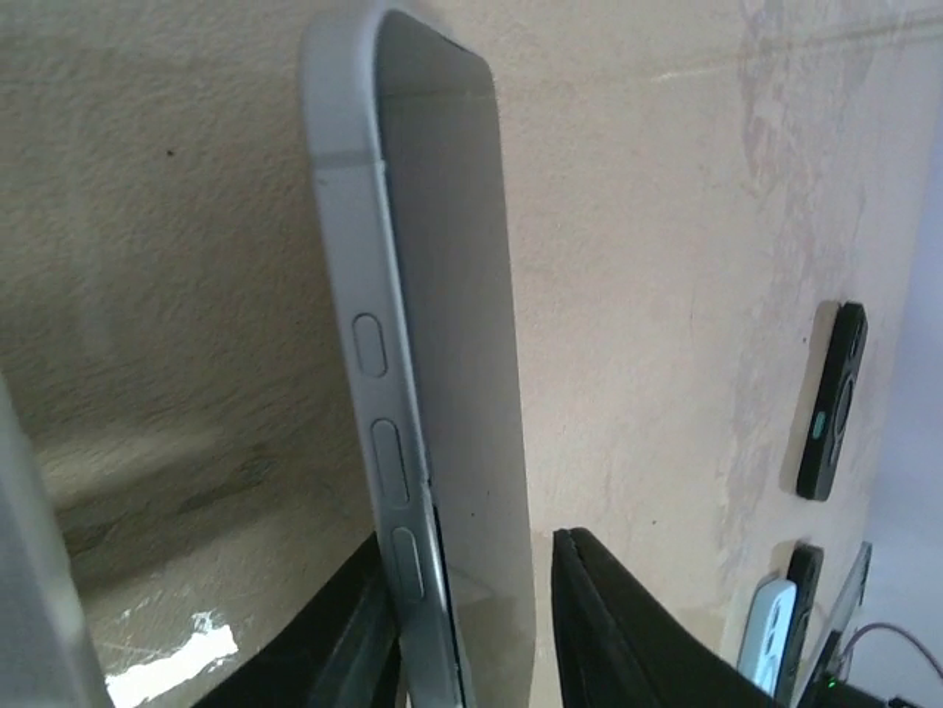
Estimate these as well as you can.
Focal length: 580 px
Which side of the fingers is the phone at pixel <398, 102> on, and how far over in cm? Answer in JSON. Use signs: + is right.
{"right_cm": -0.9}
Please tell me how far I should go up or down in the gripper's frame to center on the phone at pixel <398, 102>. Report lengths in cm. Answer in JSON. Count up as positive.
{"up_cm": 7.0}
